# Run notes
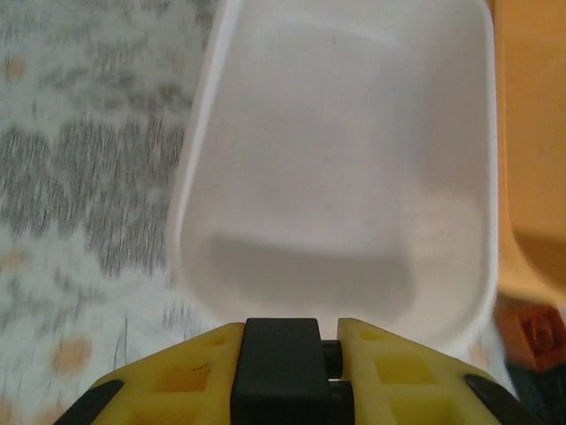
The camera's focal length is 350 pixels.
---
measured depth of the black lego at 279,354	7.6cm
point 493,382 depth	6.1cm
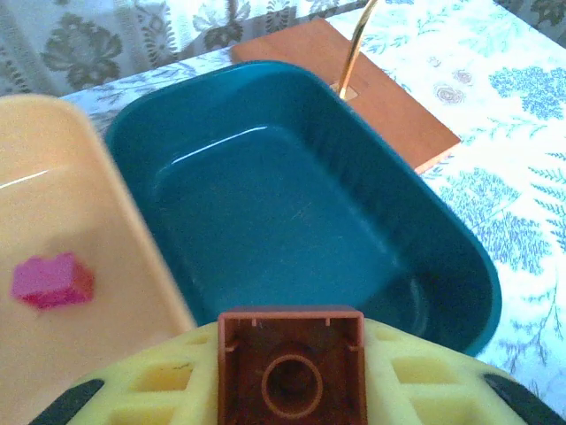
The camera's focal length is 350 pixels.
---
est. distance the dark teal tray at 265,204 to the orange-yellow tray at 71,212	14.3cm
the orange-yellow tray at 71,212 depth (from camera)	24.9cm
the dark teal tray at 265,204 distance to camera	27.3cm
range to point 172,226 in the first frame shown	22.1cm
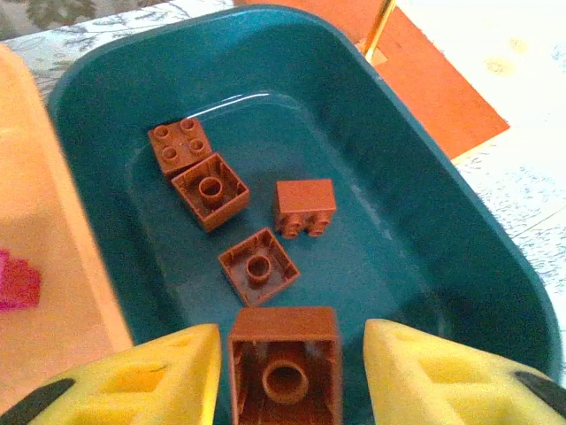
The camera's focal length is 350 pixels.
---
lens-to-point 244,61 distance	21.8cm
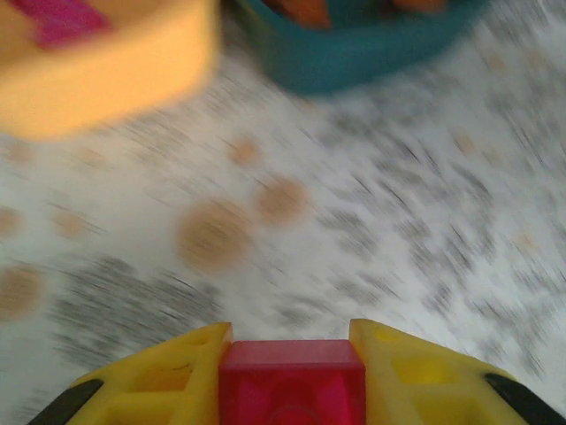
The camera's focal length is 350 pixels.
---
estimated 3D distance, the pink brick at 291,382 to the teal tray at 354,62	15.6cm
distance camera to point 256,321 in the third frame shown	9.4cm
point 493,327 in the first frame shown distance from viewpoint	23.3cm
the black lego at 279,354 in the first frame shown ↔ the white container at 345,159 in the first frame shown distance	18.7cm
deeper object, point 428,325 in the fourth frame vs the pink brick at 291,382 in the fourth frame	point 428,325 in the fourth frame
